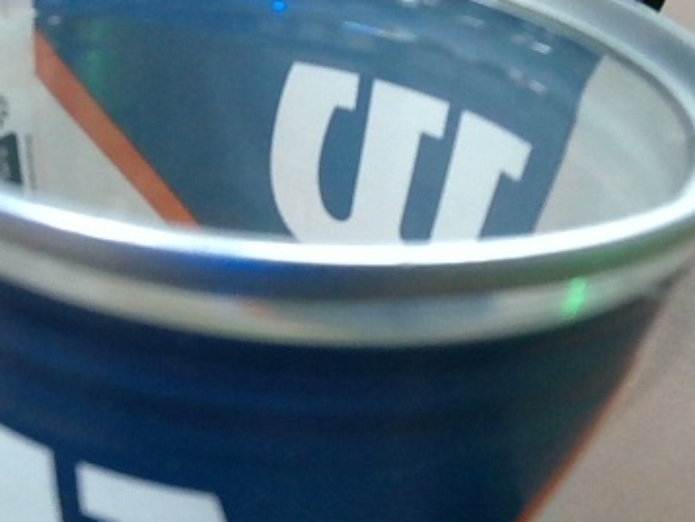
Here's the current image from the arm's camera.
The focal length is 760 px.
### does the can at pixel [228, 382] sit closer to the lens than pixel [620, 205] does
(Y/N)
Y.

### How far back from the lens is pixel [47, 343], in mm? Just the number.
59

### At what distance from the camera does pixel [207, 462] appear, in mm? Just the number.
62

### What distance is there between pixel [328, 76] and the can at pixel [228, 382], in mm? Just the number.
80

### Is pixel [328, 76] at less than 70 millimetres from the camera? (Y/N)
N.

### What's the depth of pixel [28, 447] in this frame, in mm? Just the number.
65

